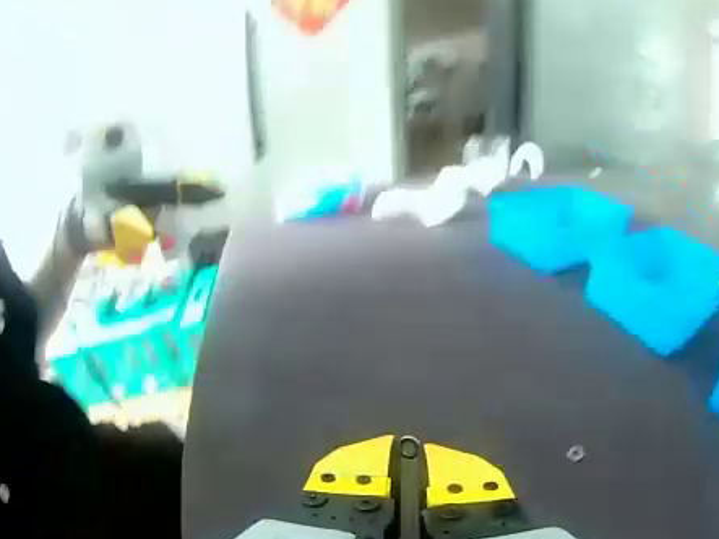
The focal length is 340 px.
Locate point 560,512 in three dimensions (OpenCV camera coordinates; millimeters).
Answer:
(100, 130, 125)

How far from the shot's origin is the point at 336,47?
1.410 m

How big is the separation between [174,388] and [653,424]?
1548mm

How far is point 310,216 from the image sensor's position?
1.834 ft

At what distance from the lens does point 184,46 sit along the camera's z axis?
1313 mm

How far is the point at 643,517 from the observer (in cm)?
10.0

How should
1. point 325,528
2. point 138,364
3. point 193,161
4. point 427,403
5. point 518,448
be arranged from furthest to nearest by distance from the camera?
point 193,161 → point 138,364 → point 427,403 → point 518,448 → point 325,528

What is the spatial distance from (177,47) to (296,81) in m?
0.701

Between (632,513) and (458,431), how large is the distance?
0.404 ft

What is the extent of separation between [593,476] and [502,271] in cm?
24.5

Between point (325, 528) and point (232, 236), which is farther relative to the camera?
point (232, 236)

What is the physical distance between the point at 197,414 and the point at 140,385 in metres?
1.349

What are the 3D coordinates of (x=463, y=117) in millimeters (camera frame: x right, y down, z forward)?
(503, -782, 1578)

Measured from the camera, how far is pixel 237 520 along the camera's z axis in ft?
0.497

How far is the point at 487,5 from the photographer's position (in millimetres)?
665

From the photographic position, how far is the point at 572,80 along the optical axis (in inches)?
21.73

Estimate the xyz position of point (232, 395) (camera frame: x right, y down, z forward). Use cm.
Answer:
(-10.1, 9.5, 24.2)

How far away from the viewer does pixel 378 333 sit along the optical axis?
28.8 centimetres

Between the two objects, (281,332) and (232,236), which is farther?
(232,236)

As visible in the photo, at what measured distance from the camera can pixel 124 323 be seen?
1169 millimetres

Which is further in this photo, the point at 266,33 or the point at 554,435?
the point at 266,33

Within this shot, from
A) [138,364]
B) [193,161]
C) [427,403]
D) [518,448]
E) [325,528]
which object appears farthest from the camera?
[193,161]

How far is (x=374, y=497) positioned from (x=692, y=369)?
0.286 m
